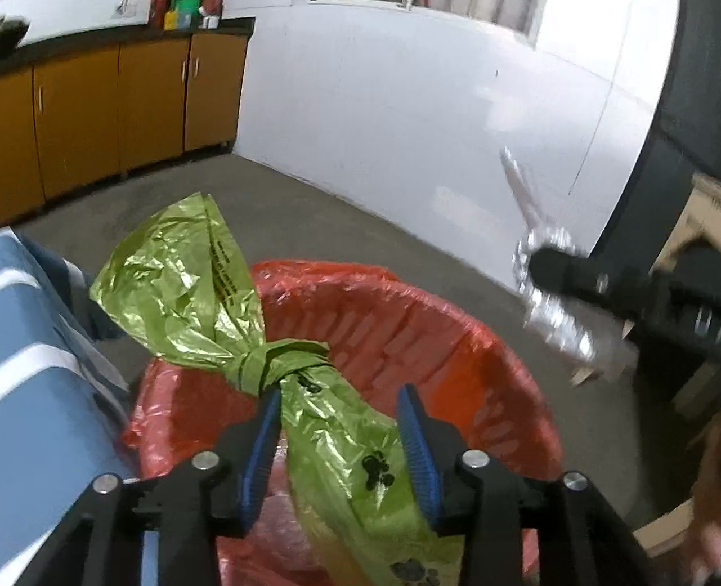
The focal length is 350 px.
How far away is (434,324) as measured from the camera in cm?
30.9

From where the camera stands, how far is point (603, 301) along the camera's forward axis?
0.101m

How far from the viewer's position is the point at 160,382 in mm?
175

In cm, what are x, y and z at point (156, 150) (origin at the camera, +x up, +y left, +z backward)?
(74.5, 102.1, -142.7)

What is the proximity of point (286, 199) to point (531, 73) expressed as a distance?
116.7 cm

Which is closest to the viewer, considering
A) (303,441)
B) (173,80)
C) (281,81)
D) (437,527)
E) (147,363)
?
(437,527)

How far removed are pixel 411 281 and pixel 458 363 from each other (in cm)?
93.4

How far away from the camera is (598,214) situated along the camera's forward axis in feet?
3.319

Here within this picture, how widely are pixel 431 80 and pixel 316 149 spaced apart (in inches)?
26.37

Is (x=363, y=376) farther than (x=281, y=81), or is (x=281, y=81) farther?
(x=281, y=81)

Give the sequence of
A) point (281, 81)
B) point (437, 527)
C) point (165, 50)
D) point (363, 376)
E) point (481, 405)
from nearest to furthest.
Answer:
point (437, 527) → point (481, 405) → point (363, 376) → point (165, 50) → point (281, 81)

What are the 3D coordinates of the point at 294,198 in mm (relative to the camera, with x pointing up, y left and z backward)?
(440, 303, -1540)

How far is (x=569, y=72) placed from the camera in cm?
84.5

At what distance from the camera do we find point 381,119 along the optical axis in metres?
1.338

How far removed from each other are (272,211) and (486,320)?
3.134 ft

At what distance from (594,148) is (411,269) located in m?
0.836

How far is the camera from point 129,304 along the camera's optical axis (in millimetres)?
119

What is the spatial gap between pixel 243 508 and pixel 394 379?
0.299 meters

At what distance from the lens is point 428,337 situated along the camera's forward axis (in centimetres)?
31.6

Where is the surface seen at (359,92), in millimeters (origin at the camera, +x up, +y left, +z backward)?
(874, -6, -1327)

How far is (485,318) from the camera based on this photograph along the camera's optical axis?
3.788 feet

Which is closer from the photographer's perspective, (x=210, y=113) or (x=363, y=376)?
(x=363, y=376)
